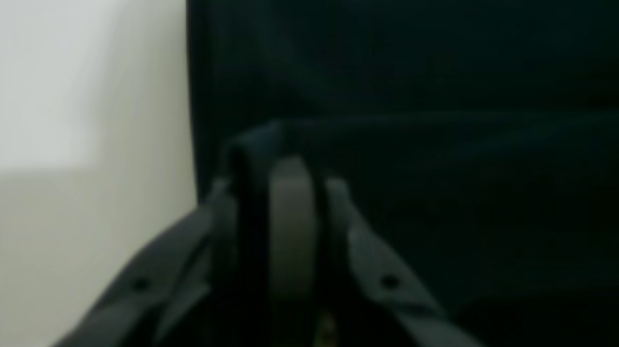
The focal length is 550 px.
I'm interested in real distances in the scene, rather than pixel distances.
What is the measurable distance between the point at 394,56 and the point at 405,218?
54 mm

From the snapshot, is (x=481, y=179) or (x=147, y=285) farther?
(x=481, y=179)

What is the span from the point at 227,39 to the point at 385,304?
0.424 feet

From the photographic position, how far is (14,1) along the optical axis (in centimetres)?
19.0

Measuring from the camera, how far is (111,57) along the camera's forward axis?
0.622 feet

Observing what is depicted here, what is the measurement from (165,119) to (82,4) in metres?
0.049

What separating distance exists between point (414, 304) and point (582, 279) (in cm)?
12.2

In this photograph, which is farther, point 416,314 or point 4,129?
point 4,129

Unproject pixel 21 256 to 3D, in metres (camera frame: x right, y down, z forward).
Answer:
(-0.098, 0.028, 0.180)

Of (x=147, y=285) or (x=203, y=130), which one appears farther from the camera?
(x=203, y=130)

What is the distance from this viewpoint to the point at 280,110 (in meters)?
0.179

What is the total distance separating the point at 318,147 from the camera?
0.173 m

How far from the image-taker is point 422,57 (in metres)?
0.188

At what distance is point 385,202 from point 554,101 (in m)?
0.065

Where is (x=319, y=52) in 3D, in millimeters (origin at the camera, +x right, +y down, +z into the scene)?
(3, -40, 189)

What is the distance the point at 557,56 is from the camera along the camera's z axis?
0.190m

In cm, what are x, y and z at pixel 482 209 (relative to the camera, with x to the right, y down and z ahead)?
(5.3, 1.2, 17.6)

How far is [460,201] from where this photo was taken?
17.5cm

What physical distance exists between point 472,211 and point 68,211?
5.23 inches

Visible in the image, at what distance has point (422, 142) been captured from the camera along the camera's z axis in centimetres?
17.7

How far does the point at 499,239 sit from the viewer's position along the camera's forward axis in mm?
176
